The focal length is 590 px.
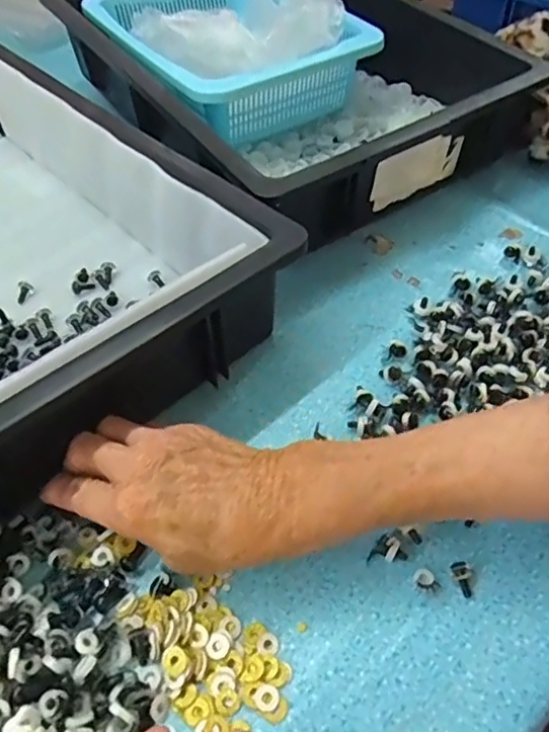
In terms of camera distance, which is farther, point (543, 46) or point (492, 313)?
point (543, 46)

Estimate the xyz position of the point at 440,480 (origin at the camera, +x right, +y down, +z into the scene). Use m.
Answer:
(0.080, 0.055, 0.285)

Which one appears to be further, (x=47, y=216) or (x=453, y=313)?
(x=47, y=216)

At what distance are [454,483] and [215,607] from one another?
5.51 inches

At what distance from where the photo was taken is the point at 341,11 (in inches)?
21.46

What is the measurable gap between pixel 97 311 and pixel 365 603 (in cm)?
27.7

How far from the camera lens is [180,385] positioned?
0.394m

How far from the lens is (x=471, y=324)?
42.8 centimetres

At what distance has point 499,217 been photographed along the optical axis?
0.523 metres

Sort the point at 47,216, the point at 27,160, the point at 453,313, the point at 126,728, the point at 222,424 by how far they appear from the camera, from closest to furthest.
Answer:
the point at 126,728, the point at 222,424, the point at 453,313, the point at 47,216, the point at 27,160

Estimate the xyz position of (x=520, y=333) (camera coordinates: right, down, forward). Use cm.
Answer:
(17.8, -2.3, 42.4)

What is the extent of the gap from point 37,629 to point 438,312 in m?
0.327

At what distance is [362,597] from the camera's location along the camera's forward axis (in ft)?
1.037

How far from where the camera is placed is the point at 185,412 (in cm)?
39.1

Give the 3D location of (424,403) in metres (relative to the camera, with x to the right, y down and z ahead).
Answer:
(0.099, 0.025, 0.388)

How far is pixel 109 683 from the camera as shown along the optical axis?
286 mm

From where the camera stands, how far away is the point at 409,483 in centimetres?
28.7

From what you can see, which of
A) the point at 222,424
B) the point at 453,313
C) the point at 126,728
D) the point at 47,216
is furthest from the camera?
the point at 47,216

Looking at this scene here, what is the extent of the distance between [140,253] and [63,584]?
269 mm

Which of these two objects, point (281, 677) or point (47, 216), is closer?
point (281, 677)

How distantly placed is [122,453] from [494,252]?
1.149ft

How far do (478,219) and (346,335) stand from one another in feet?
0.610

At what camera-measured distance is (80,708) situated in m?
0.282
